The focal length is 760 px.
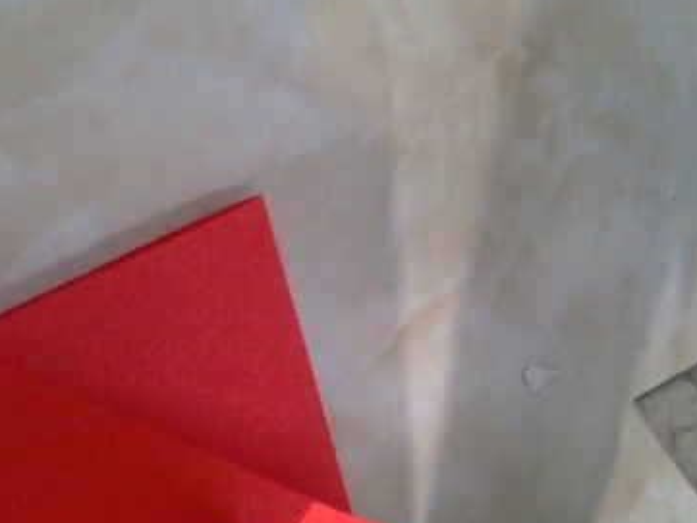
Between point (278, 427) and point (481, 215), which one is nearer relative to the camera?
point (278, 427)

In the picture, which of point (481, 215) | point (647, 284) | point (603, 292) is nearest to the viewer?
point (481, 215)

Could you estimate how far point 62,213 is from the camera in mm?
91

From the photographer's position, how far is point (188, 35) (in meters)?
0.105

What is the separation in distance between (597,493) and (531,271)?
0.220 feet

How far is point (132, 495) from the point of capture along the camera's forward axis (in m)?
0.084

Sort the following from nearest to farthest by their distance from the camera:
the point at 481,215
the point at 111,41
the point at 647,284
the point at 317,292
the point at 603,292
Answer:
the point at 111,41
the point at 317,292
the point at 481,215
the point at 603,292
the point at 647,284

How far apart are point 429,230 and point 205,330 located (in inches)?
2.32

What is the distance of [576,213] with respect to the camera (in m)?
0.191

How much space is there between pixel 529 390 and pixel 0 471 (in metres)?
0.127

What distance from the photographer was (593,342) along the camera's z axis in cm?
19.9

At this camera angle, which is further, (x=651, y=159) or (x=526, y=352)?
(x=651, y=159)

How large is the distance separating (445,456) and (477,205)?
0.050 m

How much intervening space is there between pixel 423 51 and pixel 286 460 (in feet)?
0.261

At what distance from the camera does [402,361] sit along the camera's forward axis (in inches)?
5.58

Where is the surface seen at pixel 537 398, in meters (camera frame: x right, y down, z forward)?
(0.042, 0.031, 0.179)

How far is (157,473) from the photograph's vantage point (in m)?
0.086

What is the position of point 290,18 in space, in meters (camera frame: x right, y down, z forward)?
(-0.009, -0.038, 0.120)

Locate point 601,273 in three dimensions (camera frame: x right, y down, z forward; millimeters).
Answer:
(62, 3, 201)

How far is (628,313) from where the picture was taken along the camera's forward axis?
21.4 centimetres

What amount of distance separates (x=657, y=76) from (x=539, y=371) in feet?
0.321

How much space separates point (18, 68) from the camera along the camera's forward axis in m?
0.087

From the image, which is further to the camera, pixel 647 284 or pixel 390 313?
pixel 647 284
